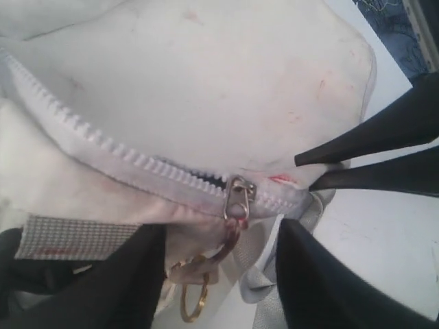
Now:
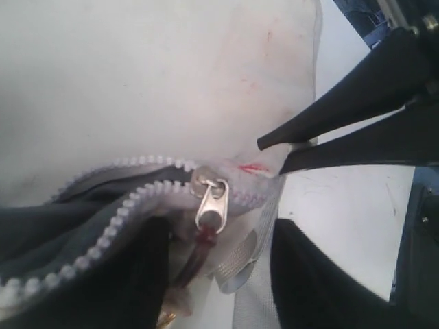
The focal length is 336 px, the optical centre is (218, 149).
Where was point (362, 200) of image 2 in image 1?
[402, 258]
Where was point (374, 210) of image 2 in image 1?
[414, 271]
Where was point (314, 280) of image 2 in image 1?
on the gripper
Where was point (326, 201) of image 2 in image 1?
[362, 250]
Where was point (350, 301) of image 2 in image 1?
on the gripper
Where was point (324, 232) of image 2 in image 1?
hidden
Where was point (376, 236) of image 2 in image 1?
[412, 297]
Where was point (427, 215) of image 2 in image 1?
out of view
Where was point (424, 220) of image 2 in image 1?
out of view
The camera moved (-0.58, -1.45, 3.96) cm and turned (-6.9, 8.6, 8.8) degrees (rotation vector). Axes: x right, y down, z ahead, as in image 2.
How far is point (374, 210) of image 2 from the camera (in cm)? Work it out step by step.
In image 1: (414, 271)
Lens distortion: small
With the camera's turn undone = (414, 271) rotated by (6.9, -8.6, -8.8) degrees = (358, 196)
Parallax in x = 358 - 374 = -16 px
Pixels from centre = 358 - 218 = 140 px
Depth = (focal length · move right - pixels from centre · move ahead) / parallax = (336 · (-0.58) - 140 · 3.96) / (-16) = (-194.88 - 554.4) / (-16) = -749.28 / (-16) = 46.8 cm
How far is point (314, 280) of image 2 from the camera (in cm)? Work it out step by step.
In image 1: it moves with the camera, so can't triangulate
Estimated depth ≈ 8.0 cm
